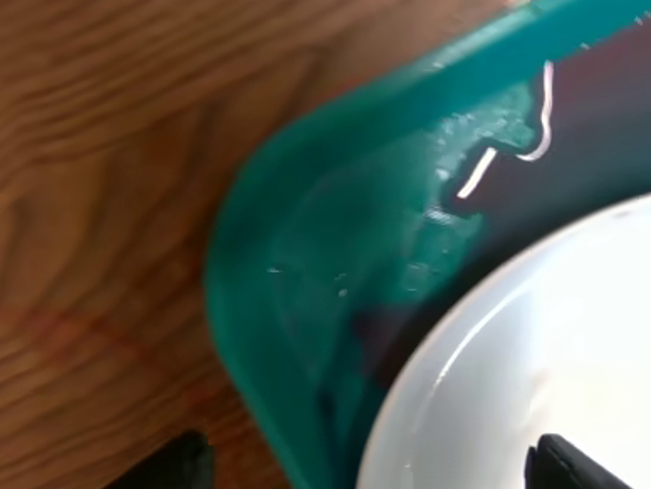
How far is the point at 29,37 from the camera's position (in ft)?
0.48

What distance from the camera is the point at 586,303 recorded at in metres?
0.14

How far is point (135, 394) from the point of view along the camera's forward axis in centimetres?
16.7

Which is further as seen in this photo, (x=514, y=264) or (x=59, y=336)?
(x=59, y=336)

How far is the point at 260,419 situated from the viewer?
146 millimetres

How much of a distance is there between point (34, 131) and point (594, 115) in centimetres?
14.6

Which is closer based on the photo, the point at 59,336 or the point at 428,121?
the point at 428,121

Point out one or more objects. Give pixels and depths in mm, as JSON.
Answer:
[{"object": "turquoise tray", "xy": [286, 249], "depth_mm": 149}, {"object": "wooden table", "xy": [17, 214], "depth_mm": 159}]

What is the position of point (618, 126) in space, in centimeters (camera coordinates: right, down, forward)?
(7.3, -2.9, 13.1)

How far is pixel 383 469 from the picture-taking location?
150 millimetres

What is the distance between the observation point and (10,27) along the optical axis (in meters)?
0.15

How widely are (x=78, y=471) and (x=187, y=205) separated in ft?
0.31

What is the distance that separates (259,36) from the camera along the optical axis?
0.14 m

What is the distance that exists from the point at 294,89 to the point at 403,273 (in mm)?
55

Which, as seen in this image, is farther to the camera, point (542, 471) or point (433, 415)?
point (433, 415)

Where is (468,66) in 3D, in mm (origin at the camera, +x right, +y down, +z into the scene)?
(35, -43, 131)

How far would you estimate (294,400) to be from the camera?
152mm

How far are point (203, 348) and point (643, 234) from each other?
12.4 centimetres
